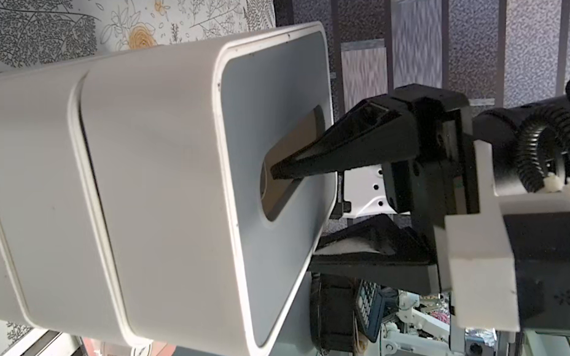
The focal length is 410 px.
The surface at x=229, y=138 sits 136 mm from the camera.
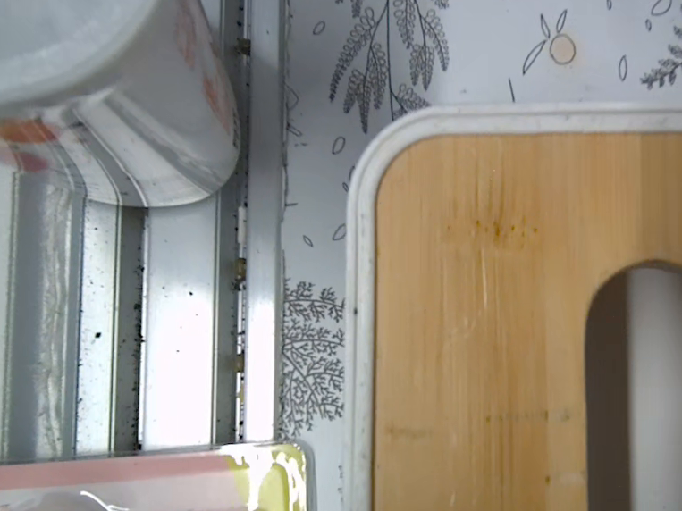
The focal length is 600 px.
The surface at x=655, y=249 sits 109 mm from the camera.
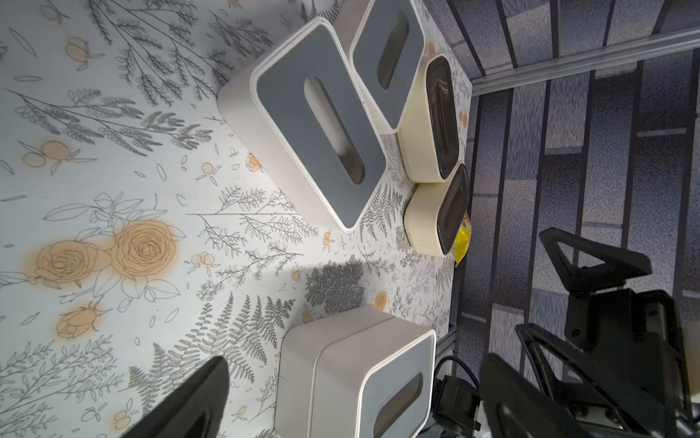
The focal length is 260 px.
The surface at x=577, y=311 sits 248 mm from the camera.
